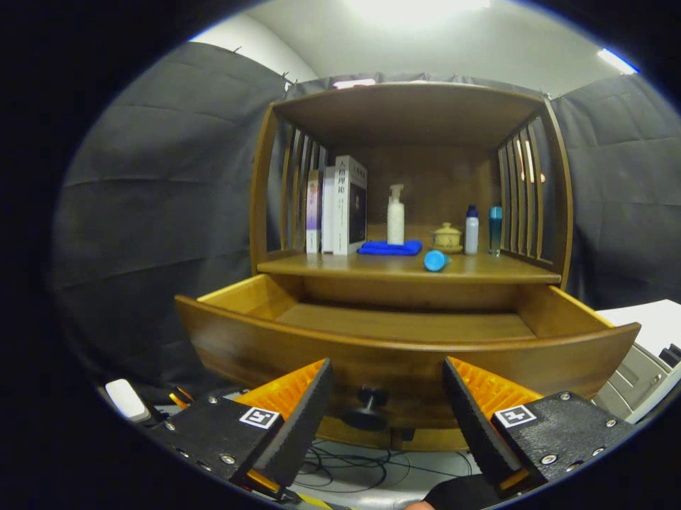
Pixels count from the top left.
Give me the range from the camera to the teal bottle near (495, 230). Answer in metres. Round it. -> roughly 0.49 metres
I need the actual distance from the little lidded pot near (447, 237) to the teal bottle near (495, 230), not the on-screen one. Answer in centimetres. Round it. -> roughly 14 centimetres
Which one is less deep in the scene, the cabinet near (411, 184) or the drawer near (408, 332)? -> the drawer
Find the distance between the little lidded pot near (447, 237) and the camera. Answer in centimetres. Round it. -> roughly 51 centimetres
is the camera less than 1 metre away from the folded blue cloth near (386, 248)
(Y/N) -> Y
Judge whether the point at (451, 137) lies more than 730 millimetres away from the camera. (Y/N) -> N
